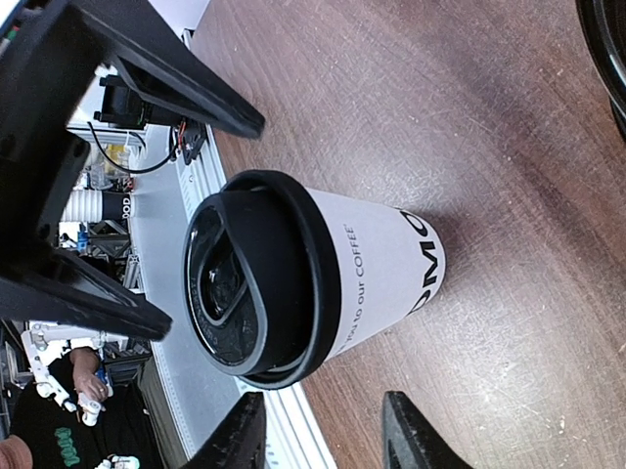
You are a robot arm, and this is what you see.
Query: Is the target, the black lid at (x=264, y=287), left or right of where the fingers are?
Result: Left
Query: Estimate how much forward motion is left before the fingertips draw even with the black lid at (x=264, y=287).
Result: 17 mm
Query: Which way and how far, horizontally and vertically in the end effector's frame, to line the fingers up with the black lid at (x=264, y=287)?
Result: Left 17 mm, up 35 mm
